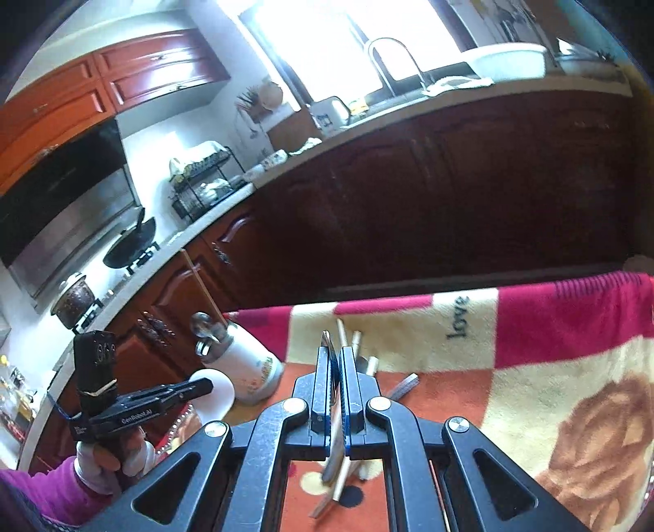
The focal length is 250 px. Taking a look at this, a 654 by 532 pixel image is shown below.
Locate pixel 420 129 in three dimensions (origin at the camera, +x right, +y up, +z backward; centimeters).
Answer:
(30.0, 52.9, -66.8)

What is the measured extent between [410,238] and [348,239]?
291mm

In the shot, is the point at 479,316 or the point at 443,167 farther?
the point at 443,167

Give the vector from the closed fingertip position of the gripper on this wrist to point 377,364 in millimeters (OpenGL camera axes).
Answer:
(65, -66, -206)

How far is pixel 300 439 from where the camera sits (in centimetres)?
7.1

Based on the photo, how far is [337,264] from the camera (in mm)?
1303

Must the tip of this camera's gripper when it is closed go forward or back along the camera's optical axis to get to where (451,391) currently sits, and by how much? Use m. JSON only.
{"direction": "forward", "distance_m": 0.123}

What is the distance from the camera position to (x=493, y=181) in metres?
0.665

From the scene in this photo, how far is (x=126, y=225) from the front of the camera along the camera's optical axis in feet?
3.434

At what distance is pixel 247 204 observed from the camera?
113.4 centimetres

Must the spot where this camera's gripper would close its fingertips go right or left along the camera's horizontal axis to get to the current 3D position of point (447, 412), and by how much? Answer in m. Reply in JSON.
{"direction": "right", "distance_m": 0.131}

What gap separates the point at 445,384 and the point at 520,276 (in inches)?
35.42

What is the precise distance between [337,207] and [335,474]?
992 mm

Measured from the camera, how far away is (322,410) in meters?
0.081

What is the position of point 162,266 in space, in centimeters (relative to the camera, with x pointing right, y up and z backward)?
(-63.0, 9.1, -80.0)

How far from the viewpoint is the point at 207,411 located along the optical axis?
240 mm

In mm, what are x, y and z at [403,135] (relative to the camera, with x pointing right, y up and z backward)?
(250, 524, -712)

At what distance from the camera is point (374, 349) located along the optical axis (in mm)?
347

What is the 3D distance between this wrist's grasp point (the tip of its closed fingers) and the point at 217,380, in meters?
0.187

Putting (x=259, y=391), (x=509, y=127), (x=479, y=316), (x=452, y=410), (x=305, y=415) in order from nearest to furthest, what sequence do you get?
1. (x=305, y=415)
2. (x=452, y=410)
3. (x=479, y=316)
4. (x=259, y=391)
5. (x=509, y=127)

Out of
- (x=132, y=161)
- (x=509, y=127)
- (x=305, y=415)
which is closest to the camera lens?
(x=305, y=415)

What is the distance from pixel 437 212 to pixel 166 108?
1727mm

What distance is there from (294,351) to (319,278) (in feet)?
3.303

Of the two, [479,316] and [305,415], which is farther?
[479,316]

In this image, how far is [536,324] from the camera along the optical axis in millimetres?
212

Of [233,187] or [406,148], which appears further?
[233,187]

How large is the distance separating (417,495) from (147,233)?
1.215 meters
